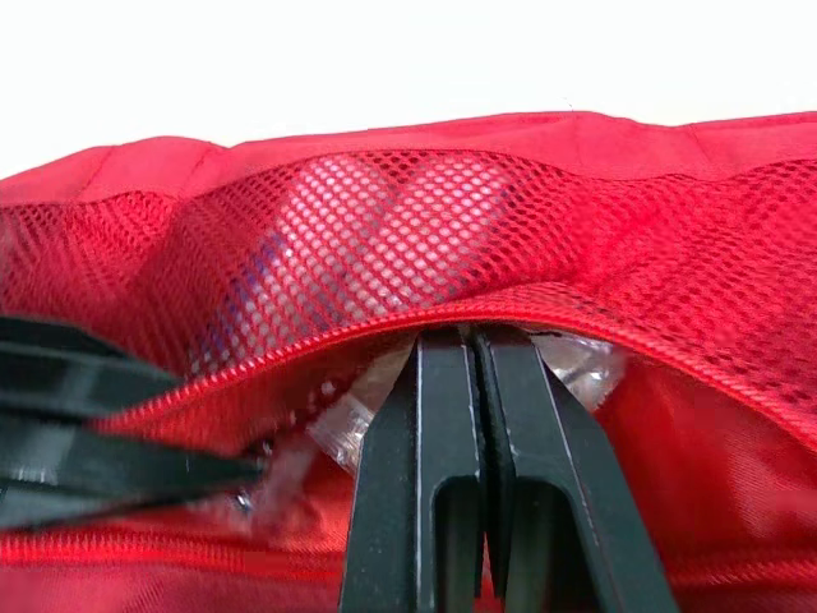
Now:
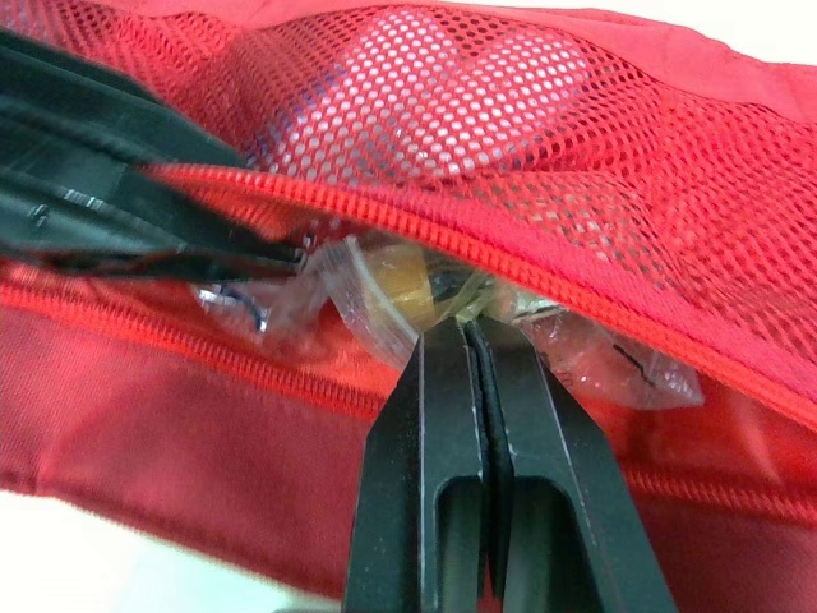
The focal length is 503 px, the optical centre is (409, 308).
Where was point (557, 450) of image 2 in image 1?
on the gripper
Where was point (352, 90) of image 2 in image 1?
[281, 271]
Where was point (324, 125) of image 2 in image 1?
[257, 313]
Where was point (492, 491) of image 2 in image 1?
on the gripper
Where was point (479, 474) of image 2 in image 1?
on the gripper
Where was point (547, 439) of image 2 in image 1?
on the gripper
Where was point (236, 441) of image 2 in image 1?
out of view
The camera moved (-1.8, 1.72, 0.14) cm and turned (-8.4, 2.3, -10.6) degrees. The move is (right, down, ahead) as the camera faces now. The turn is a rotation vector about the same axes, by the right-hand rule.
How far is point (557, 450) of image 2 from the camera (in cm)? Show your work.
Match in image 1: it moves with the camera, so can't triangulate
Depth ≈ 6.1 cm
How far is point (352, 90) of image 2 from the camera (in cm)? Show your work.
Match in image 1: (281, 271)
Lens distortion: small
Without the rotation = (281, 271) rotated by (8.4, -2.3, 10.6) degrees = (272, 169)
Disparity in x = 272 - 352 = -80 px
Pixels from centre = 272 - 409 = -137 px
Depth = (focal length × move right - pixels from centre × move ahead) / disparity = (503 × (-1.8) - (-137) × 0.14) / (-80) = (-905.4 - (-19.18)) / (-80) = -886.22 / (-80) = 11.1 cm
